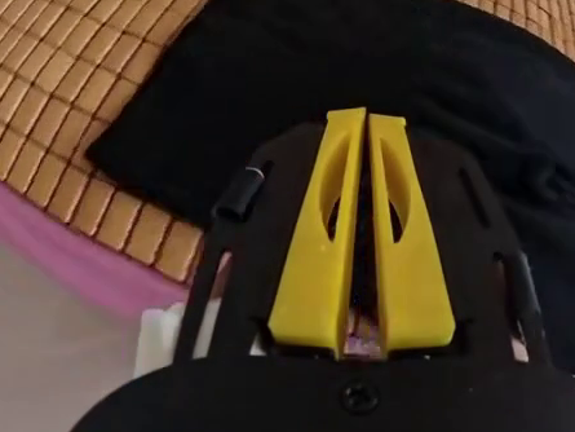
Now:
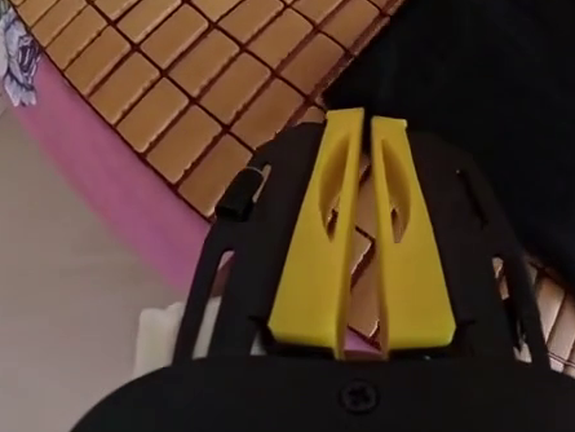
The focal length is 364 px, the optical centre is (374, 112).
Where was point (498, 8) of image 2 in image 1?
[261, 15]
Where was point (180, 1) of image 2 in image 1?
[29, 86]
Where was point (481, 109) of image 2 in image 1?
[245, 98]
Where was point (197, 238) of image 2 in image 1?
[67, 240]
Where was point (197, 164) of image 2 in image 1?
[57, 191]
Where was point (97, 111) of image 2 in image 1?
out of view
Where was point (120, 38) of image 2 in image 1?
out of view
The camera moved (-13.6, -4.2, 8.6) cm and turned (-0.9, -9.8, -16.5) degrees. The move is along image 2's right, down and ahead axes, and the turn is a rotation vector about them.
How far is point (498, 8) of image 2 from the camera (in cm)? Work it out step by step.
Match in image 1: (261, 15)
Lens distortion: too large to triangulate
Depth ≈ 31.5 cm
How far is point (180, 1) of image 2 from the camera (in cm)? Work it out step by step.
Match in image 1: (29, 86)
Lens distortion: too large to triangulate
Depth ≈ 23.6 cm
